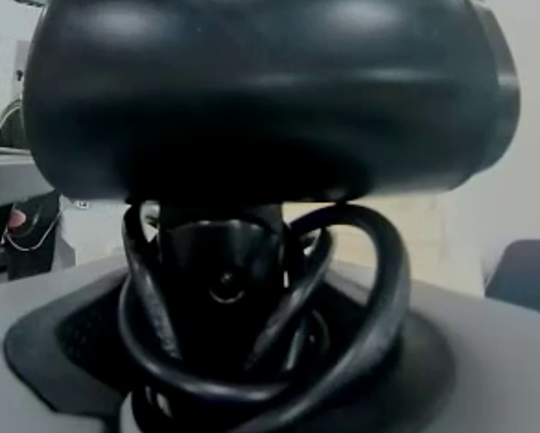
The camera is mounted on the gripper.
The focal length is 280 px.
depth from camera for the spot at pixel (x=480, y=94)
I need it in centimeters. 6.9 centimeters
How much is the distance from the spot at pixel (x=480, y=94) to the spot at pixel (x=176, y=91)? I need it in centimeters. 8.6 centimeters
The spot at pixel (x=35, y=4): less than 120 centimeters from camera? no
